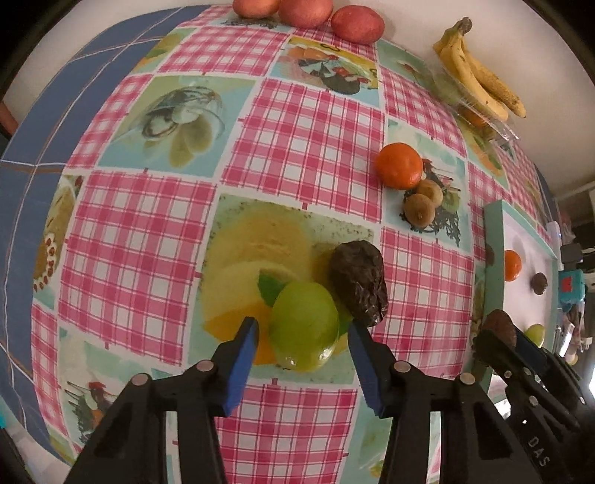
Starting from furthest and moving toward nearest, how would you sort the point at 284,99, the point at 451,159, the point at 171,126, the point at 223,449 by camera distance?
1. the point at 451,159
2. the point at 284,99
3. the point at 171,126
4. the point at 223,449

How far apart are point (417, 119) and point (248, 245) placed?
22.6 centimetres

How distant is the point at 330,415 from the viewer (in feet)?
0.44

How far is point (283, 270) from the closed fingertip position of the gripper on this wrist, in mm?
35

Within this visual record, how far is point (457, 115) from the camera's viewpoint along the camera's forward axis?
229mm

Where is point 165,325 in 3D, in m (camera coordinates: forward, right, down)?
(0.122, -0.085, 0.040)

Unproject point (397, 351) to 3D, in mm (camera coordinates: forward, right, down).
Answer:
(155, 74, 68)

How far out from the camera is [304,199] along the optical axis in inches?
6.05

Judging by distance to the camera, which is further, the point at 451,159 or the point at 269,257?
the point at 451,159

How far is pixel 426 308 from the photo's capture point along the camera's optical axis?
166 millimetres

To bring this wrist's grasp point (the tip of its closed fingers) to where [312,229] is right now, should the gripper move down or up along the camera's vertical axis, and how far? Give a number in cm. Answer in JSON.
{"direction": "up", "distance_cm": 5.7}

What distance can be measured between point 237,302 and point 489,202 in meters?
0.30

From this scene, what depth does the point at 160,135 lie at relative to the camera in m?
0.14

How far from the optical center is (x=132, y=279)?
0.394 ft

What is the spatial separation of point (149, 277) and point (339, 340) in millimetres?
132

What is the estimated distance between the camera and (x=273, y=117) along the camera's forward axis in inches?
6.21

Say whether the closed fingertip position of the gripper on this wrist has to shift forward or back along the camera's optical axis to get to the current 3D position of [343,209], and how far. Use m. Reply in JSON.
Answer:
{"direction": "forward", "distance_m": 0.029}

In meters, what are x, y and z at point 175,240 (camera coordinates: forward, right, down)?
(0.131, -0.081, -0.014)

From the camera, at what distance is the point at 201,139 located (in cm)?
14.3

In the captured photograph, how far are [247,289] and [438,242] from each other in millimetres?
165

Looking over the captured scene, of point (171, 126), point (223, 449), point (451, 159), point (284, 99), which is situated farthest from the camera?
point (451, 159)

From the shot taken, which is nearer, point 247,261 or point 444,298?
point 247,261

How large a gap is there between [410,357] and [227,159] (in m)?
0.21

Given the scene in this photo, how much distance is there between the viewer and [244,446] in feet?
0.38

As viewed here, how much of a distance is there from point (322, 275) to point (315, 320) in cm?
4.4

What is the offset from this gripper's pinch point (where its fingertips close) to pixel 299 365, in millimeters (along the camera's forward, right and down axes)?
(-18, -1, 20)

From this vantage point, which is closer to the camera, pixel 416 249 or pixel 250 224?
pixel 250 224
